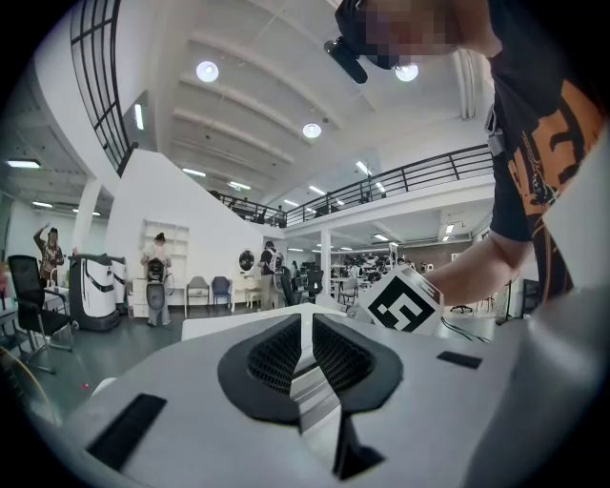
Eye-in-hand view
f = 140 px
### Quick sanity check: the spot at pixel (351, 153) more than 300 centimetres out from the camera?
Yes

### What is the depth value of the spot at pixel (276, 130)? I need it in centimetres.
440.9

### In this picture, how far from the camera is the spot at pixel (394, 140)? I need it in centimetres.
367.0

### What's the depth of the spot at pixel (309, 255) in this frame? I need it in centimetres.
820.7

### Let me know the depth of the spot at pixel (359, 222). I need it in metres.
3.945

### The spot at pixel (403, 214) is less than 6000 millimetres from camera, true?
Yes

